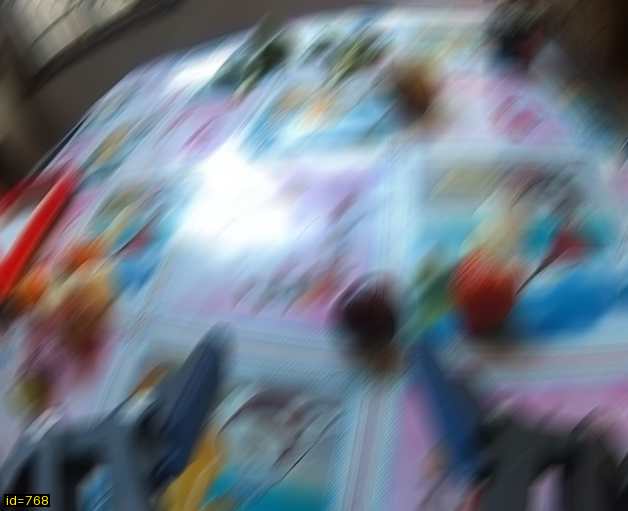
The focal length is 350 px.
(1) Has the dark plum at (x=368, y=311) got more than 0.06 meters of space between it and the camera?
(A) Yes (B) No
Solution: (A) Yes
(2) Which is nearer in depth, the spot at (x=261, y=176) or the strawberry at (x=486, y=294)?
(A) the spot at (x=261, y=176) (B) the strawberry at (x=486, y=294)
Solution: (B) the strawberry at (x=486, y=294)
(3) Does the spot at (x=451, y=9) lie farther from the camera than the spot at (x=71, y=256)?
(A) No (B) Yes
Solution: (B) Yes
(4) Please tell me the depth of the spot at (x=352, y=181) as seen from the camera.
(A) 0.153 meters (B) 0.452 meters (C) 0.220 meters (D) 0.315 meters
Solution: (C) 0.220 meters
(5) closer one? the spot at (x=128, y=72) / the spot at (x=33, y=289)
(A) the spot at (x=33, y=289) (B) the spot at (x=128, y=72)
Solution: (A) the spot at (x=33, y=289)
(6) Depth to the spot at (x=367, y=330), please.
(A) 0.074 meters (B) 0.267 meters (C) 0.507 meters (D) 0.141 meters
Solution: (D) 0.141 meters
